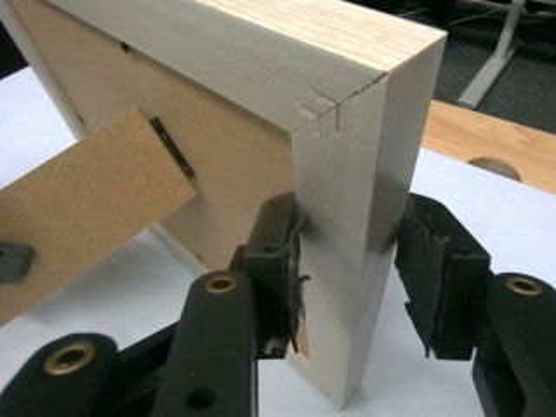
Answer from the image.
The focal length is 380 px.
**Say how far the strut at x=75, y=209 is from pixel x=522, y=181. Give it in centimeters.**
33.5 centimeters

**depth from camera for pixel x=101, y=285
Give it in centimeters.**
27.8 centimeters

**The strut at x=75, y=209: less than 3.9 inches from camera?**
no

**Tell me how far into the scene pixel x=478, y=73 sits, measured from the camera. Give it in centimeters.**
135.2 centimeters

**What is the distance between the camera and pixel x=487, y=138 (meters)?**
0.350 meters

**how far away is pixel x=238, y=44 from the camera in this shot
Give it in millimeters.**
81 millimeters

